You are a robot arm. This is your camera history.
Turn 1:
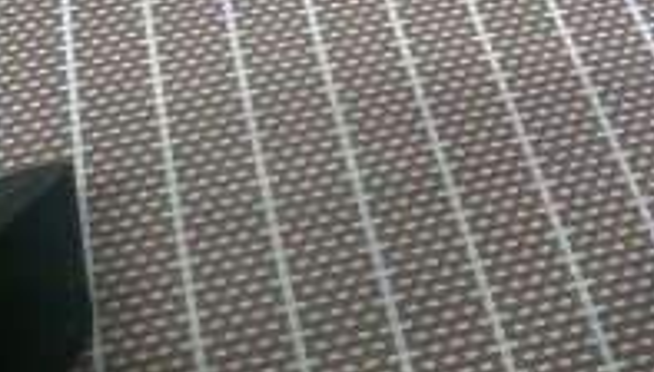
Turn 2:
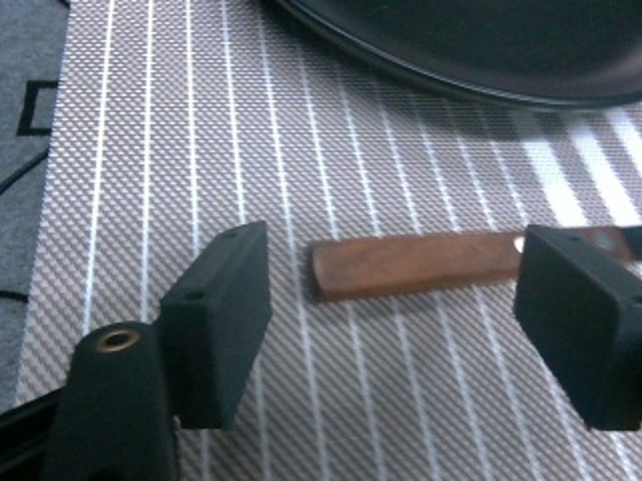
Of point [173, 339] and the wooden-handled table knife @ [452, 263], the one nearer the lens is point [173, 339].
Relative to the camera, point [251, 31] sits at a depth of 16 cm.
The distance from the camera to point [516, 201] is 14 cm.
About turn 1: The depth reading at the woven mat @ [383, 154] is 11 cm.
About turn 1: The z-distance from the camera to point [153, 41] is 12 cm.
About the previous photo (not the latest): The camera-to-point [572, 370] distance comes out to 9 cm.
